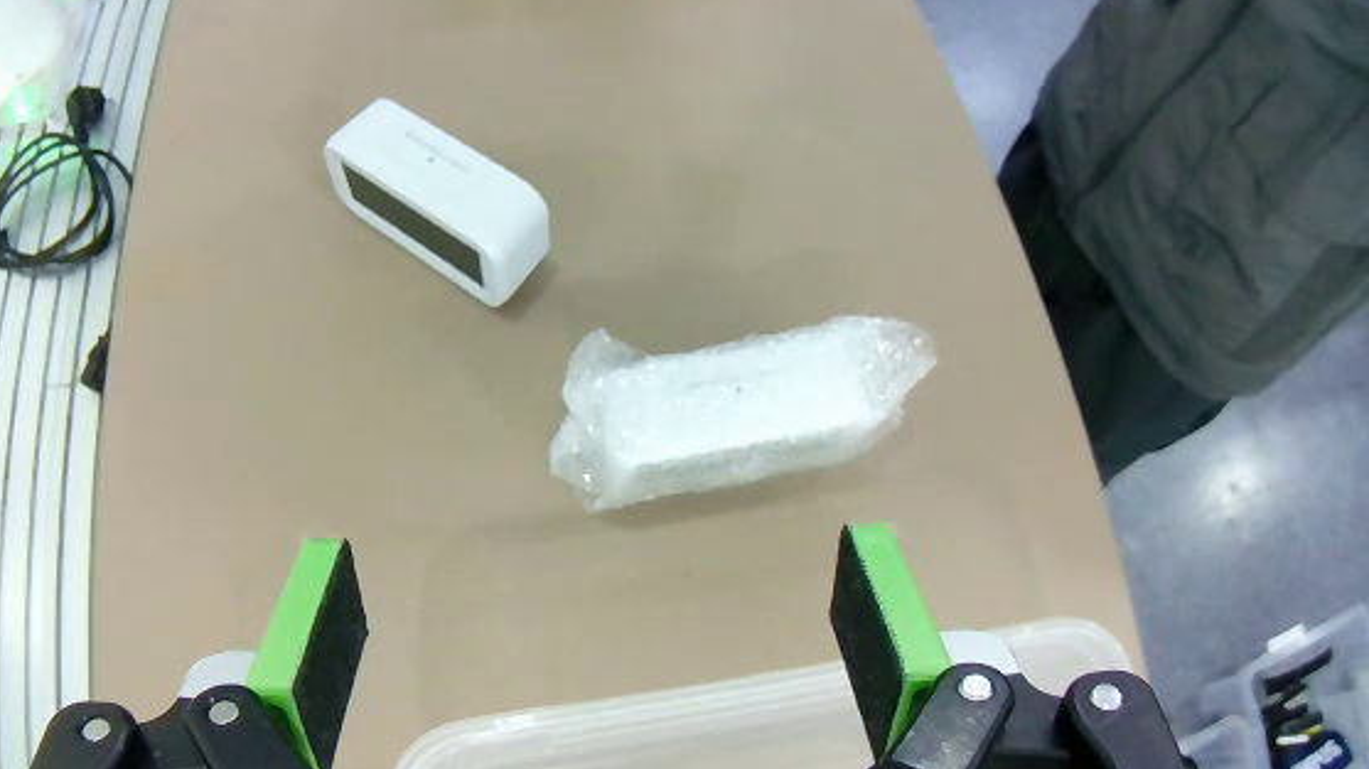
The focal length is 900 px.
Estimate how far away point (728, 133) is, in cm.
59.2
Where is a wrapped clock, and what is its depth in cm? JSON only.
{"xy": [743, 411], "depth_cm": 41.8}
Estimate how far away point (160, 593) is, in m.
0.448
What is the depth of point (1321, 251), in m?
0.470
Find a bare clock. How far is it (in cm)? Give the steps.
Position in the image: (436, 200)
Edge pixels: (340, 130), (537, 265)
Span in the image = √((537 - 340)² + (265 - 130)²) = 239 px
Real span ≈ 14.0 cm
Depth = focal length · real span / span in the image = 900 · 14.0 / 239 = 52.7 cm
